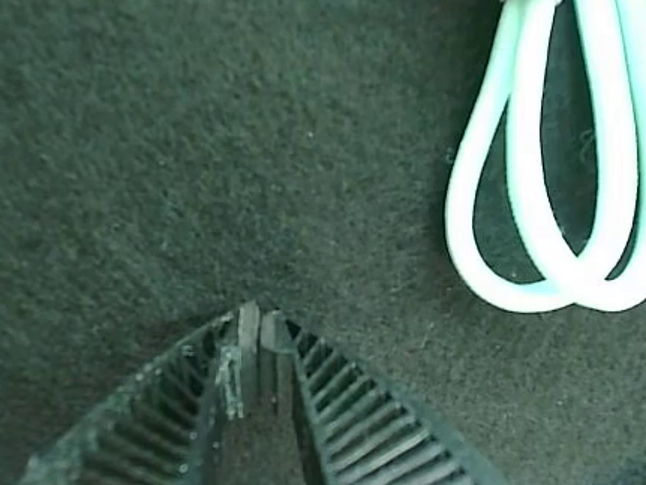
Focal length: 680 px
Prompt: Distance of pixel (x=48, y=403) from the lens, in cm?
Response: The camera is 16.3 centimetres from pixel (x=48, y=403).

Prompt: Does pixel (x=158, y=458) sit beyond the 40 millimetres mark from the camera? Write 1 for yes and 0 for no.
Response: 1

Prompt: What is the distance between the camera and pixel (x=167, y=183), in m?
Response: Looks like 0.158 metres.

